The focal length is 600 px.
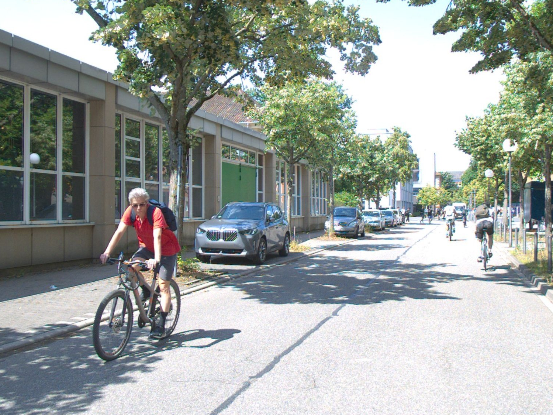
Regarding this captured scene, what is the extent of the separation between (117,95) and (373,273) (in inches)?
322

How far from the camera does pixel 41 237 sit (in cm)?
1371

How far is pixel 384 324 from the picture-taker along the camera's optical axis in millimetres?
7872

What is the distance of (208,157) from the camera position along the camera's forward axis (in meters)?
23.0

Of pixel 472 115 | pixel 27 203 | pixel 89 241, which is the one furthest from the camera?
pixel 472 115

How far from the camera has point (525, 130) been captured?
21.1 m

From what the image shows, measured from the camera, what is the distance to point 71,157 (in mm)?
16615

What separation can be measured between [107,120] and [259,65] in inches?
170

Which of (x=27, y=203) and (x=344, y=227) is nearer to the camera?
(x=27, y=203)

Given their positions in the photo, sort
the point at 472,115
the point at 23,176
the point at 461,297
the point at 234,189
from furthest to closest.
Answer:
the point at 472,115 > the point at 234,189 > the point at 23,176 > the point at 461,297

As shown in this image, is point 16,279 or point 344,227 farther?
point 344,227

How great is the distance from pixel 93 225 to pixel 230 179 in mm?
10754

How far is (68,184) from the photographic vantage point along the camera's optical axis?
15.0 m

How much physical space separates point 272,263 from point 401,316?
821 centimetres

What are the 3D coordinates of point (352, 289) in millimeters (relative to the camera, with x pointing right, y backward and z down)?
(1445, -11317, 1474)

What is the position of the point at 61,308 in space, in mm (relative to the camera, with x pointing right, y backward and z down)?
(-3267, -8997, 1464)

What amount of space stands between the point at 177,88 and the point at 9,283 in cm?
495

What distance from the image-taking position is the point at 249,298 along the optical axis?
1037 cm

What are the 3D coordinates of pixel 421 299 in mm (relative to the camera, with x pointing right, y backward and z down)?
(2462, -10151, 1488)

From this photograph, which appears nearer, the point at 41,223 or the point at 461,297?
the point at 461,297

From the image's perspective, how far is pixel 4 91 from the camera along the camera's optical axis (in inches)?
560

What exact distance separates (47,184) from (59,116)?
2.31 m

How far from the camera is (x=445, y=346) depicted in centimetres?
679
